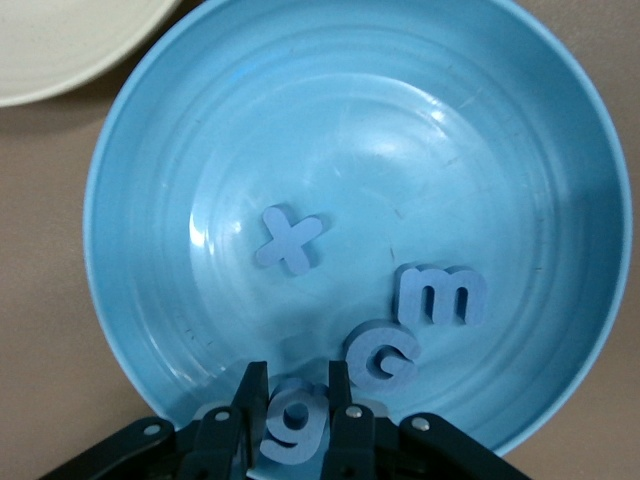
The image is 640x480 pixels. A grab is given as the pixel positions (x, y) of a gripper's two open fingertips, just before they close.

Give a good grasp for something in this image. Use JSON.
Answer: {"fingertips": [[237, 227], [345, 254]]}

